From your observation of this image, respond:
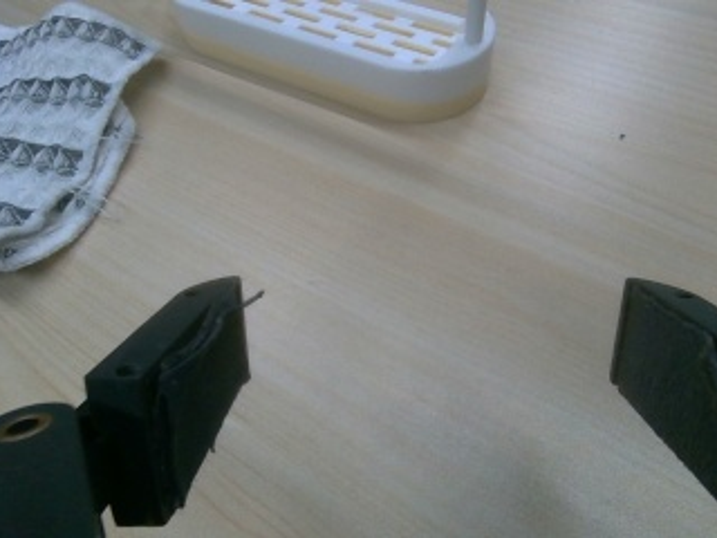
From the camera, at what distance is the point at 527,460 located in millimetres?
126

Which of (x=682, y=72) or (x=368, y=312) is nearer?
(x=368, y=312)

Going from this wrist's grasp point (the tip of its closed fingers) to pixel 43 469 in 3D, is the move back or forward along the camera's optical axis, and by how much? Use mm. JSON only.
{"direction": "back", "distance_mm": 57}

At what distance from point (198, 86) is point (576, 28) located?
0.623ft

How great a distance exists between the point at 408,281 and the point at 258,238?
0.186ft

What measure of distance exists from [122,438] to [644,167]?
194 mm

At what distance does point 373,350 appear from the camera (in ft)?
0.487

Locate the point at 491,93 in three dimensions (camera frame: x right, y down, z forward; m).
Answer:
(0.060, -0.079, 0.215)

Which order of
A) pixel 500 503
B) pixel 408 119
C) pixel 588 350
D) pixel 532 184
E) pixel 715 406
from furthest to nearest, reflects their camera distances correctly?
pixel 408 119
pixel 532 184
pixel 588 350
pixel 500 503
pixel 715 406

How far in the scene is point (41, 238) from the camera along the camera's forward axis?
0.577 ft

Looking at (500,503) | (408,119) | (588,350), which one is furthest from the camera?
(408,119)

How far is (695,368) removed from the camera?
0.073m

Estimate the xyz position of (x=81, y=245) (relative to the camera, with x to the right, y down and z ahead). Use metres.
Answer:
(-0.101, -0.009, 0.182)

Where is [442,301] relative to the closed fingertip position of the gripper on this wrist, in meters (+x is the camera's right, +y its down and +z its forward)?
(0.012, 0.004, 0.044)

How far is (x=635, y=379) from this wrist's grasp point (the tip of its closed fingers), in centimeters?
4.6

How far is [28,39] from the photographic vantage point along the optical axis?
0.764 ft

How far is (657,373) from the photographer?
3.26 inches

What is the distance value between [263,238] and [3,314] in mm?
89

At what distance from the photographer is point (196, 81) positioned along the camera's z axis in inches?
9.29

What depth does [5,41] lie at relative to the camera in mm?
246

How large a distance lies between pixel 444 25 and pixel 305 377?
174 mm

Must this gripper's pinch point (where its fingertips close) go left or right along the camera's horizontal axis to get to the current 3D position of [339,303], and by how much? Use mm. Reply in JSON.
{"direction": "left", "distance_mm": 21}

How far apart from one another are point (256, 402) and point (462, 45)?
0.504 feet

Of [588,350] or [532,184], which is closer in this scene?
[588,350]

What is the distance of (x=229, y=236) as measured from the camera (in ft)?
0.587

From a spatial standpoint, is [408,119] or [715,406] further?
[408,119]

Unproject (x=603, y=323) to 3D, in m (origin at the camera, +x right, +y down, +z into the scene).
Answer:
(0.076, 0.017, 0.147)
